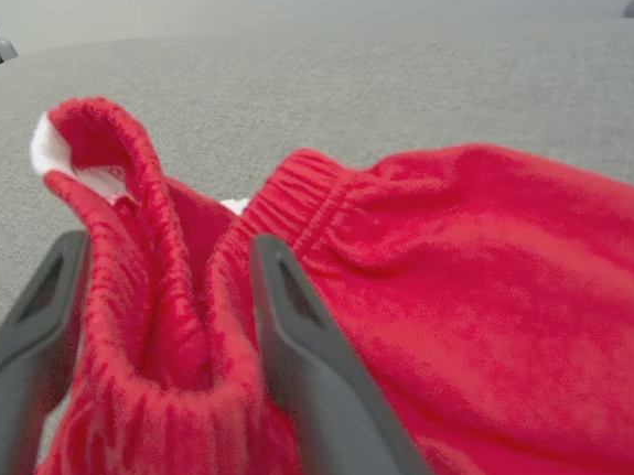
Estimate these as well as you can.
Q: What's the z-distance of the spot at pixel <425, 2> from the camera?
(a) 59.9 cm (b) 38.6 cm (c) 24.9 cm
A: a
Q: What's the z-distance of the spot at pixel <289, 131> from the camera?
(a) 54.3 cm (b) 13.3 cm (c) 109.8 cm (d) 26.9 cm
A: d
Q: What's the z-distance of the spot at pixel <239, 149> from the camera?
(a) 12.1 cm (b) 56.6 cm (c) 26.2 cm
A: c
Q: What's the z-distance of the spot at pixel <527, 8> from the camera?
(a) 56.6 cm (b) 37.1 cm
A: a
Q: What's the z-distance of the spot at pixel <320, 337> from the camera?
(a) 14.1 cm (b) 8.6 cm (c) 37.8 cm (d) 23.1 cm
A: b
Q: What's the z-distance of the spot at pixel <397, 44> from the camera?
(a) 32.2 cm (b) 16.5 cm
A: a
